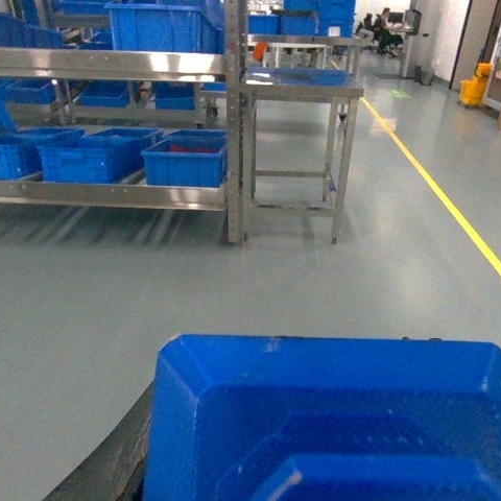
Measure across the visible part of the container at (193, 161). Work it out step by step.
True size ~ 36.4 cm
Endpoints: (144, 160), (225, 163)
Size in the image = sqrt((225 - 144)**2 + (163 - 160)**2) = 81 px
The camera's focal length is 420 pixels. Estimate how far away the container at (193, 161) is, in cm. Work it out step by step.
Distance = focal length * true size / size in the image = 420 * 36.4 / 81 = 188.7 cm
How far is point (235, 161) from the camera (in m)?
1.974
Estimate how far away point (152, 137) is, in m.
2.456
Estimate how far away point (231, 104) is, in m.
1.795
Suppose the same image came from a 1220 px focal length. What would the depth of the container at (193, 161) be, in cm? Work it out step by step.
Distance = focal length * true size / size in the image = 1220 * 36.4 / 81 = 548.2 cm
